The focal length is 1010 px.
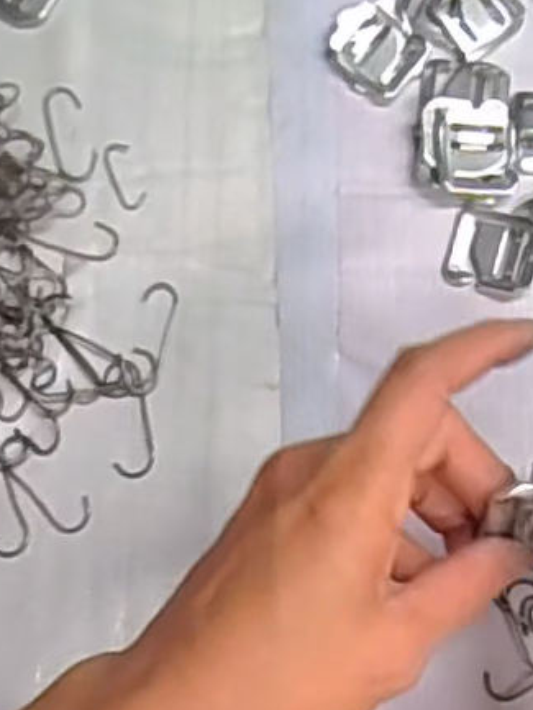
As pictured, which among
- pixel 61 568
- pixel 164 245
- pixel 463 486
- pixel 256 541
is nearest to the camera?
pixel 256 541

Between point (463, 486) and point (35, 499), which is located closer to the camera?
point (463, 486)

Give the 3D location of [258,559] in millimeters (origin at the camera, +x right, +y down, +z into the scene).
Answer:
(-2, 49, 240)

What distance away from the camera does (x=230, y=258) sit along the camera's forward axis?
1.277 feet

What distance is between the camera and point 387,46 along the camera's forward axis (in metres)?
0.412

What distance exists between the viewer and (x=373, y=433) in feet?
0.810

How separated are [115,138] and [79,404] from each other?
110 millimetres

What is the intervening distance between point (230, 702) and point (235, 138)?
240mm

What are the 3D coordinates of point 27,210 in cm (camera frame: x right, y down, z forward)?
(-8.9, -5.4, 38.8)

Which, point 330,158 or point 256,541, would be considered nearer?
point 256,541

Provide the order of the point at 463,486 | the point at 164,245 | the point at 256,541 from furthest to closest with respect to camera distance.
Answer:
the point at 164,245 → the point at 463,486 → the point at 256,541

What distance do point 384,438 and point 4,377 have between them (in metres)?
0.179

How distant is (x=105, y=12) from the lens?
1.403 ft

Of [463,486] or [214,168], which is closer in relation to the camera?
[463,486]

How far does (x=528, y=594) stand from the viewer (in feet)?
1.116

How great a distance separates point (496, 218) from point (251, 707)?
0.739 feet

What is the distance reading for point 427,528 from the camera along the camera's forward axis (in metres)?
0.296

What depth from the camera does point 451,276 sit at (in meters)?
0.384

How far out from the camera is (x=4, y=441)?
367 mm

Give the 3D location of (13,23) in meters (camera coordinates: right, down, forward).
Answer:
(-0.103, -0.135, 0.427)

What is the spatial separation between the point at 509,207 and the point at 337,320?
0.082 metres

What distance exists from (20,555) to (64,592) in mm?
21

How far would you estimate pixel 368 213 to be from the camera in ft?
1.285
